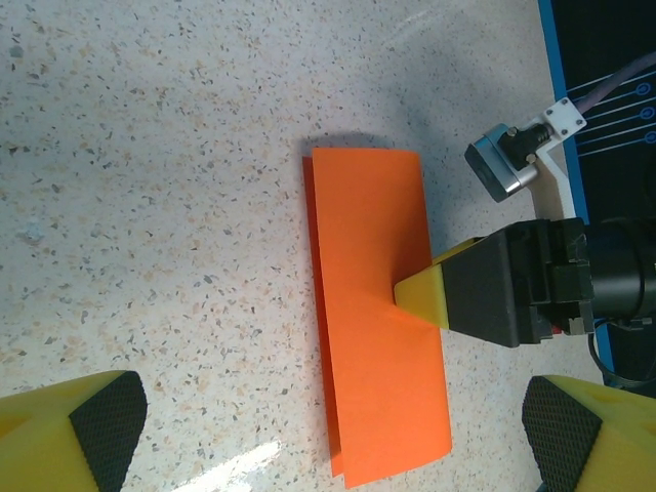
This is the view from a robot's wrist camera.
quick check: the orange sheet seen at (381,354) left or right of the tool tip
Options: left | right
right
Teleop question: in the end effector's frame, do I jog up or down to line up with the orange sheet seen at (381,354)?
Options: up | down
down
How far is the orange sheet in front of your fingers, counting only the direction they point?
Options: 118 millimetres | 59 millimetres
118 millimetres
